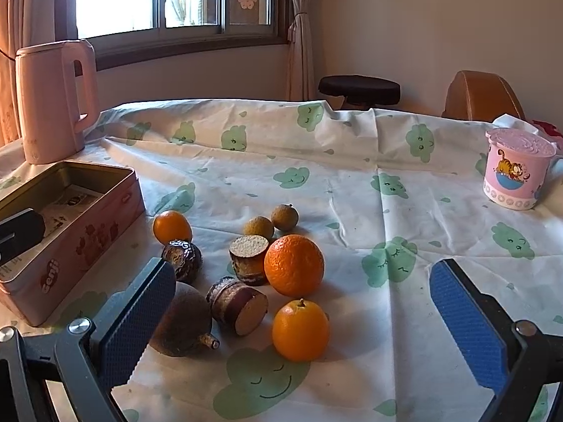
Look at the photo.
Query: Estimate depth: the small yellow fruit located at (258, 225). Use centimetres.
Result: 27.0 cm from the camera.
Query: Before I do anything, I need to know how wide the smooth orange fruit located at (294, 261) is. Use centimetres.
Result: About 4.3 cm.
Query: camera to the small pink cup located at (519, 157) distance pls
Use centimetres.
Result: About 30.3 cm from the camera.
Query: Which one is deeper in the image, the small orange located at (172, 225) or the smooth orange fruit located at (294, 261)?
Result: The small orange is more distant.
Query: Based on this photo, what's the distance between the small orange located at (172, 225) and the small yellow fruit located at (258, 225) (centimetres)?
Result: Around 7.8 cm, point to point.
